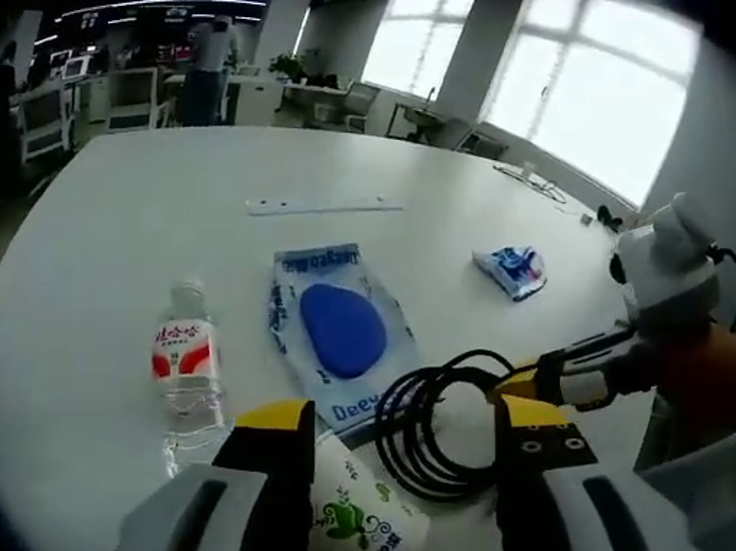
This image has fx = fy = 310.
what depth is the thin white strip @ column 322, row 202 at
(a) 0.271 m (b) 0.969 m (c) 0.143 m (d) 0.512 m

d

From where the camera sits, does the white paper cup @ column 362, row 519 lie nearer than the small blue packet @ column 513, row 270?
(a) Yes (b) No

a

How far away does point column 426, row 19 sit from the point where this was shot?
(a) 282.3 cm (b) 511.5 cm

a

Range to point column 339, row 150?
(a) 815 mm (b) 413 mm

a

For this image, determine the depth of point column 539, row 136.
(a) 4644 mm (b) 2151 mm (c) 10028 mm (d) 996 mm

b

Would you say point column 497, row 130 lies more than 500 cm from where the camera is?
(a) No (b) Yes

a

